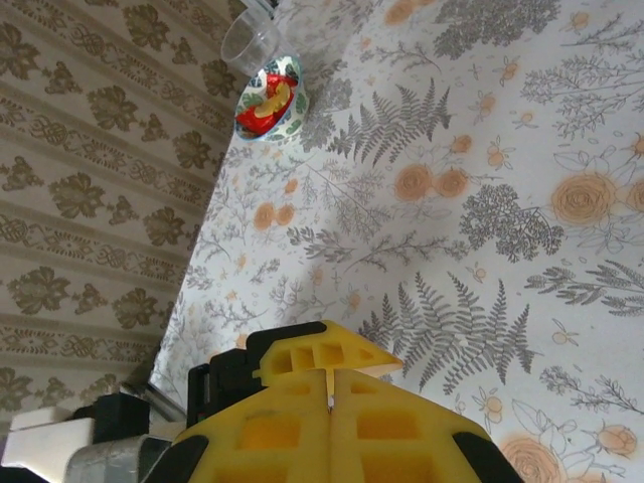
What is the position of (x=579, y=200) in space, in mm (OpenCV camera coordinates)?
(190, -30, 290)

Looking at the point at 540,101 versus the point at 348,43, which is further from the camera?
the point at 348,43

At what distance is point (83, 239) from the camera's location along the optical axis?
571mm

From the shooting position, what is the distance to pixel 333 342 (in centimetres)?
17.9

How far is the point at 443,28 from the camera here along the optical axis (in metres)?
0.42

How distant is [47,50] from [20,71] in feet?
0.15

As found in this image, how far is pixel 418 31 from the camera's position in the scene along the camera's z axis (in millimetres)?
447

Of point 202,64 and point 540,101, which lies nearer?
point 540,101

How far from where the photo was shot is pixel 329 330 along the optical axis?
18.1 cm

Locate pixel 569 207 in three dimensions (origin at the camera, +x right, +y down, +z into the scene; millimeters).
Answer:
(184, -25, 294)

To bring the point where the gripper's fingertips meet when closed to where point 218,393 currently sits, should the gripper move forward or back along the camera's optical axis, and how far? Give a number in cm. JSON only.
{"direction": "forward", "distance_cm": 8.6}

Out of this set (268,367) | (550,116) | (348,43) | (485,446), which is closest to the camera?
(485,446)

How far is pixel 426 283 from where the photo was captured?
1.144 feet

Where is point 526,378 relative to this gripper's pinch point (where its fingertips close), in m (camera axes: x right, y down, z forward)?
(0.143, 0.062, 0.184)

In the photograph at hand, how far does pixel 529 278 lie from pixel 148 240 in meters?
0.56

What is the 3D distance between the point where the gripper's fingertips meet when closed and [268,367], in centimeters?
9.0

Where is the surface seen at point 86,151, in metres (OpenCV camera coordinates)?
(-0.346, -0.130, 0.564)

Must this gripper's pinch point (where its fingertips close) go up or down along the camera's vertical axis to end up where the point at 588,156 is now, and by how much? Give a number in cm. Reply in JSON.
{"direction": "up", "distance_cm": 10.0}

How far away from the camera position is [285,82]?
20.68 inches

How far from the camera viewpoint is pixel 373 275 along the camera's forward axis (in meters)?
0.39

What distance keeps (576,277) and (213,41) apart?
26.46 inches

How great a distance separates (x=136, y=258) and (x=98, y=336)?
131mm

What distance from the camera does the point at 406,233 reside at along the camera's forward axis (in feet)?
1.24

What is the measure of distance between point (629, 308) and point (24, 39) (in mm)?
704

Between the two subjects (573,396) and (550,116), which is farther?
(550,116)

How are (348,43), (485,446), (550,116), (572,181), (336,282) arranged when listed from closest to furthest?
(485,446) < (572,181) < (550,116) < (336,282) < (348,43)

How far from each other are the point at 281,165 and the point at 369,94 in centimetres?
15.0
